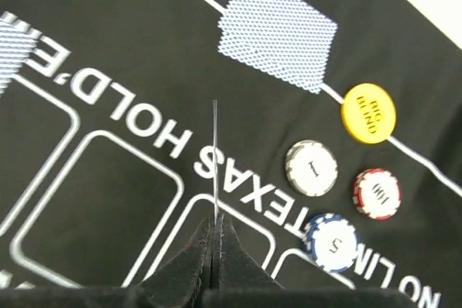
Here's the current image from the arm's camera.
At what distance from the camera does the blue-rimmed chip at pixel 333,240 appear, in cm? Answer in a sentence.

The blue-rimmed chip at pixel 333,240 appears at a camera distance of 26.4 centimeters.

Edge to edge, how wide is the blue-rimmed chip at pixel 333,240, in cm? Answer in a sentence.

The blue-rimmed chip at pixel 333,240 has a width of 4.6 centimeters.

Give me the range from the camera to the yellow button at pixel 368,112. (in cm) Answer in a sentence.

The yellow button at pixel 368,112 sits 29.6 centimeters from the camera.

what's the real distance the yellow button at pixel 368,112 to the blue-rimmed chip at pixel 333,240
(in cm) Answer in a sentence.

From the yellow button at pixel 368,112 to the blue-rimmed chip at pixel 333,240 it is 11.2 centimeters.

